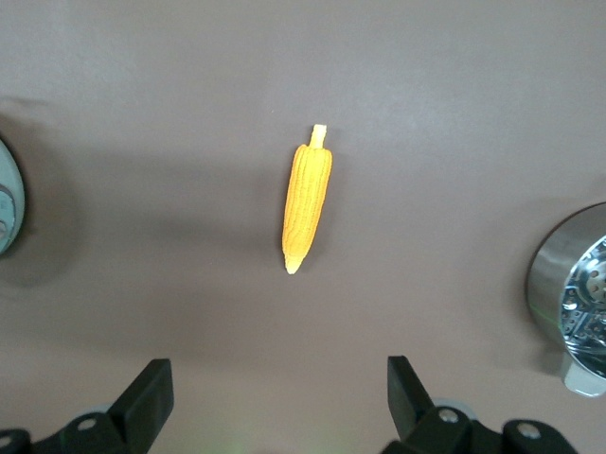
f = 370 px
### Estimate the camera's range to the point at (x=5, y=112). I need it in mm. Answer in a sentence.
Along the camera's viewing axis, the point at (x=5, y=112) is 513 mm out.

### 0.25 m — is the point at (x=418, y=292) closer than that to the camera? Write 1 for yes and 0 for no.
0

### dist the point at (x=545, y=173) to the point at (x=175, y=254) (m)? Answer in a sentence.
Measured in 3D, the distance from the point at (x=545, y=173) to the point at (x=175, y=254) is 0.538 m.

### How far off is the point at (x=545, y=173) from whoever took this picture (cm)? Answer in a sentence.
In this image, the depth of the point at (x=545, y=173) is roughly 49.3 cm.

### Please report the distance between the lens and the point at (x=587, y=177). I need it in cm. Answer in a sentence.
In this image, the depth of the point at (x=587, y=177) is roughly 49.1 cm.

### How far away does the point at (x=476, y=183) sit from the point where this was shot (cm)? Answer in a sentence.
In camera coordinates, the point at (x=476, y=183) has a depth of 50.2 cm.

